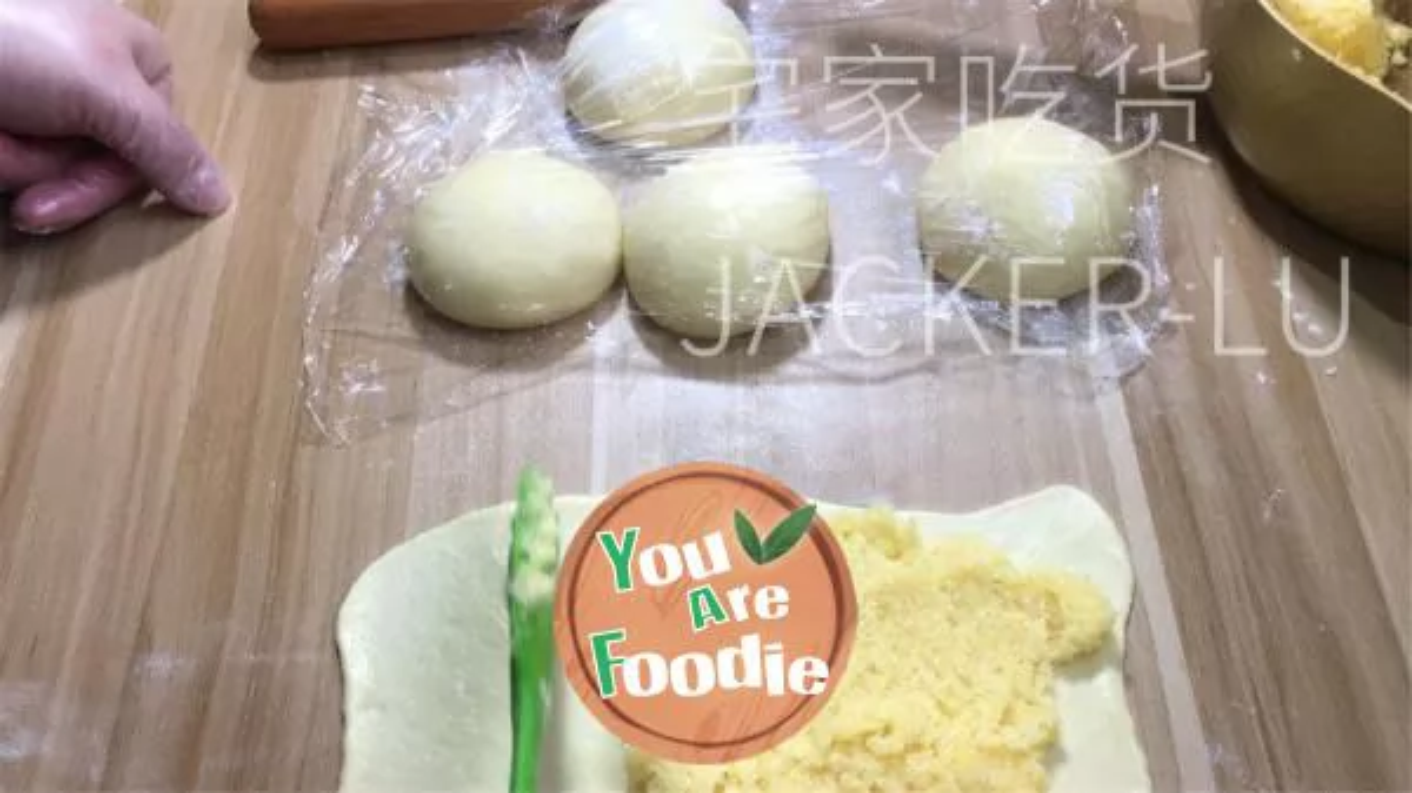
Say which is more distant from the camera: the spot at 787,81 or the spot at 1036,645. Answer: the spot at 787,81
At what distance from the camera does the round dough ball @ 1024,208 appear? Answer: ~25in
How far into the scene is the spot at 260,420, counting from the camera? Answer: ~25in
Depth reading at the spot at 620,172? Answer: ~27in
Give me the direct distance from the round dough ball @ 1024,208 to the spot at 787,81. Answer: ~4in
